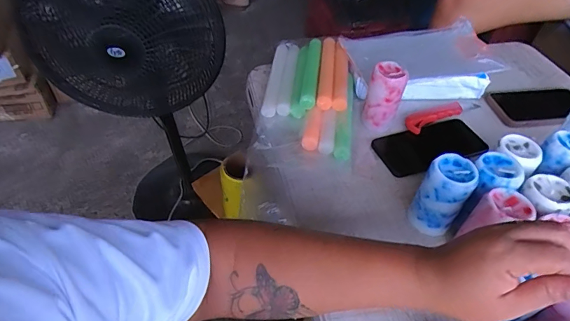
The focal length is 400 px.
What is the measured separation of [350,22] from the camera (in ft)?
5.795

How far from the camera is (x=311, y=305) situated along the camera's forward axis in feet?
1.134

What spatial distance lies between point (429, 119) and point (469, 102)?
0.123 metres

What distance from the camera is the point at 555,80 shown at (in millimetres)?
741

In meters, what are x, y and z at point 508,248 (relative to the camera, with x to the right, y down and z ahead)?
(0.159, 0.063, 0.282)

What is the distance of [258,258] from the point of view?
345 millimetres

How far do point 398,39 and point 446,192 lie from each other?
36.3cm

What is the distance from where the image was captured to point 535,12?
2.955 feet

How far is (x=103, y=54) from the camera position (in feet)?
2.802

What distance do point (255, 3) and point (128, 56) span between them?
185.9cm

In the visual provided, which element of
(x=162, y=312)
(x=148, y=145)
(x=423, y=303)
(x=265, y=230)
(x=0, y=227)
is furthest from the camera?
(x=148, y=145)

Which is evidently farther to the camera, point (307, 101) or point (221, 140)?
point (221, 140)

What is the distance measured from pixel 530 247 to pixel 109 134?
1648 mm

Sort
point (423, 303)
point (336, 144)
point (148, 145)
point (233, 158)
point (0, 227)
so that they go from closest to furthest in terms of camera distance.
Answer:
point (0, 227)
point (423, 303)
point (336, 144)
point (233, 158)
point (148, 145)

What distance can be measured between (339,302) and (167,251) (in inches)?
6.01

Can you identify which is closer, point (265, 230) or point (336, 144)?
point (265, 230)

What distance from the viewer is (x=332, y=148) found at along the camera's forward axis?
1.822 feet

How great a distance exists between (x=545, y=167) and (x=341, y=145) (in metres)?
0.248

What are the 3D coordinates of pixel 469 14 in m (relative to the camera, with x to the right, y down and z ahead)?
(0.432, -0.342, 0.927)

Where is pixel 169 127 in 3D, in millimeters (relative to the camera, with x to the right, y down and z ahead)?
(-363, -103, 1246)

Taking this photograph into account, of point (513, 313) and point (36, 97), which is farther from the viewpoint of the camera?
point (36, 97)

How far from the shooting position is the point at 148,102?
985mm

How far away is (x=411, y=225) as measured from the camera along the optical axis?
19.02 inches
